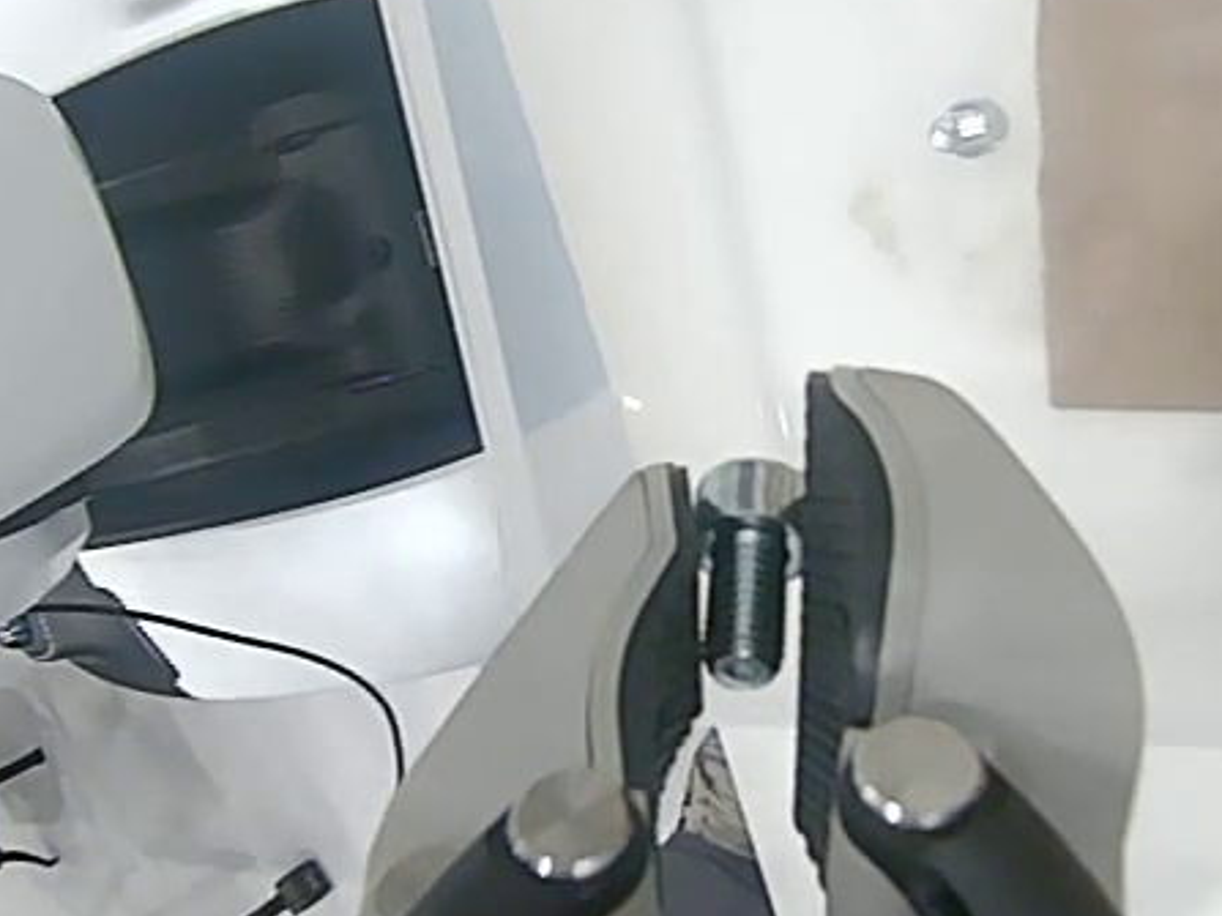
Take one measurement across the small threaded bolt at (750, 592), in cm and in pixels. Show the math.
Real size ≈ 2.2 cm
Opposite edges: (750, 458), (750, 684)
Size in pixels = 684 − 458 = 226 px
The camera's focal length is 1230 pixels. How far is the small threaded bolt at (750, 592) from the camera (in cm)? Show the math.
Depth = focal length × real size ÷ size in pixels = 1230 × 2.2 ÷ 226 = 12.0 cm
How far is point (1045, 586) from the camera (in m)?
0.099
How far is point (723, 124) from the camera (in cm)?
30.2
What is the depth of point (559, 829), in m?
0.082
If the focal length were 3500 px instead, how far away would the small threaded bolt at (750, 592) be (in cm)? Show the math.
Depth = focal length × real size ÷ size in pixels = 3500 × 2.2 ÷ 226 = 34.1 cm
